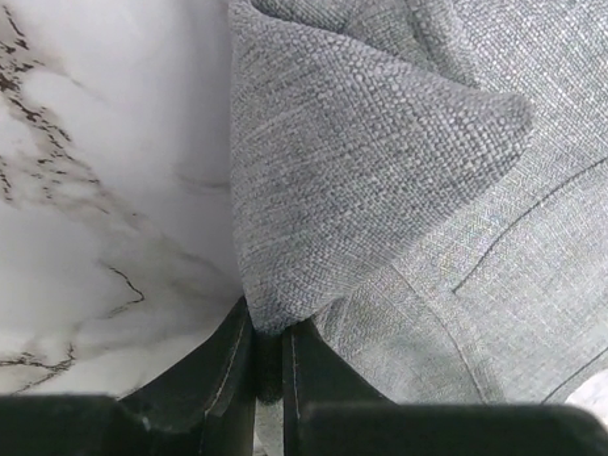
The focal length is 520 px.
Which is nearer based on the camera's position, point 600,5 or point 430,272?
point 600,5

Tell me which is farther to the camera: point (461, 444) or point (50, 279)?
point (50, 279)

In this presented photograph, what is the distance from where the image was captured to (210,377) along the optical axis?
0.289 ft

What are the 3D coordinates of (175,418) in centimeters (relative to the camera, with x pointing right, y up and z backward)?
(-1.7, -2.5, -6.7)

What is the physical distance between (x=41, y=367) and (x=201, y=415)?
0.086 metres

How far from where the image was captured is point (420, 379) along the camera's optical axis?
0.208 m

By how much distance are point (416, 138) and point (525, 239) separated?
0.368 ft

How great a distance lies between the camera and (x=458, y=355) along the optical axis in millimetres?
207

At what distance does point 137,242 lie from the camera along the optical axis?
0.123 m

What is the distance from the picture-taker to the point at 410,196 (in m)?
0.101

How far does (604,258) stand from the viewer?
21.6cm

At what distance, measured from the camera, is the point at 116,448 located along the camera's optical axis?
1.61 inches

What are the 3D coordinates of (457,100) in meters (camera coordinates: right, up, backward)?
(0.028, 0.023, -0.095)

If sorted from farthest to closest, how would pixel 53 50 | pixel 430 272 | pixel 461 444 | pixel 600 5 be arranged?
pixel 430 272, pixel 600 5, pixel 53 50, pixel 461 444

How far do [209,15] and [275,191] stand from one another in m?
0.037

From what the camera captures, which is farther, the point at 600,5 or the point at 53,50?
the point at 600,5

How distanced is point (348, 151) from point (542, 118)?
0.281ft

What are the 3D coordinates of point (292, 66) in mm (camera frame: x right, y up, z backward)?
(-2, 30, -98)

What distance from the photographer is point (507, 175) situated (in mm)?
165

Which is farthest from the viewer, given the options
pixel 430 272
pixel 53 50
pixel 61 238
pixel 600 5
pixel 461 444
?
pixel 430 272

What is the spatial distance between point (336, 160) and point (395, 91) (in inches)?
0.65

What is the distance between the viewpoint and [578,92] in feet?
0.504
